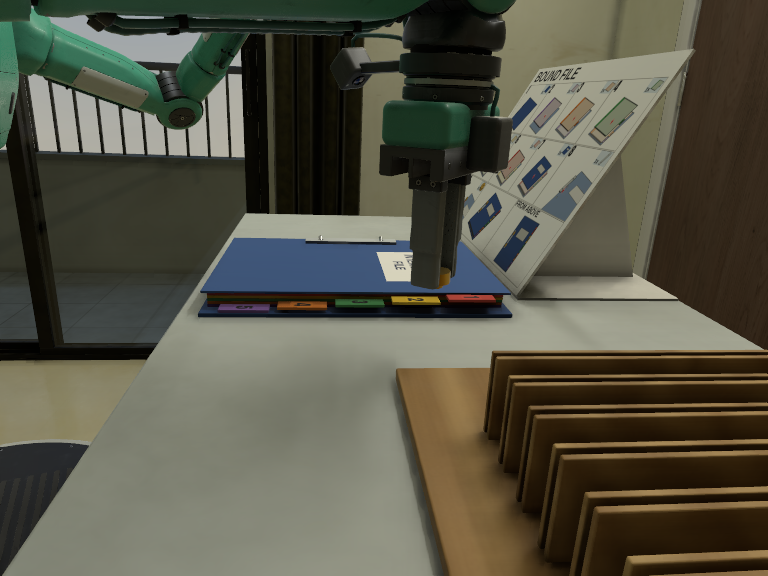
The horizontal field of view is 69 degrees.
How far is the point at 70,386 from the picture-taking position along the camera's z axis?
1943 mm

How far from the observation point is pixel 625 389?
11.91 inches

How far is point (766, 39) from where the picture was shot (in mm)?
1309

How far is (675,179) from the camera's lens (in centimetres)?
164.3

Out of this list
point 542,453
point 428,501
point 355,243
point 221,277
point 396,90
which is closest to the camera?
point 542,453

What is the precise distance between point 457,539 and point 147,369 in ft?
0.92

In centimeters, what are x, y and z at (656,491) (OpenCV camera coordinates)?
(10.6, 7.9, 21.8)

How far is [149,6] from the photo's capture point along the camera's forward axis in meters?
0.26

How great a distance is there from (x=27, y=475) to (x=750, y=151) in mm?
1738

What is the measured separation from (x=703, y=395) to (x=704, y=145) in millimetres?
1464

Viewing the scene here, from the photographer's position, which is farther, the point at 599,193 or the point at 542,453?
the point at 599,193

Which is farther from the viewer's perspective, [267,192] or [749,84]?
[267,192]

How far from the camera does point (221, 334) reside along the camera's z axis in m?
0.50

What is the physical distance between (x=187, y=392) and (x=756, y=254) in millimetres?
1395

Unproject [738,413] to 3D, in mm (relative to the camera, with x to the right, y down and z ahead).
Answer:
(175, 62, 277)

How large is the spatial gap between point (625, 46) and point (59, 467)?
2022 mm

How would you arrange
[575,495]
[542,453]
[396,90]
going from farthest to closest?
[396,90]
[542,453]
[575,495]

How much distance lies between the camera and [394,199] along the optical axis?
2.06 m

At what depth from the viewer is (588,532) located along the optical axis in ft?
0.71

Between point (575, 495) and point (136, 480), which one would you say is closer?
point (575, 495)

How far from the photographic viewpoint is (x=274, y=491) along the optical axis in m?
0.31

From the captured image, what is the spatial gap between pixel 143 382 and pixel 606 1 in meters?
2.06

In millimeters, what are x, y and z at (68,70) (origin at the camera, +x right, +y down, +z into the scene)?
(-577, -398, 1027)
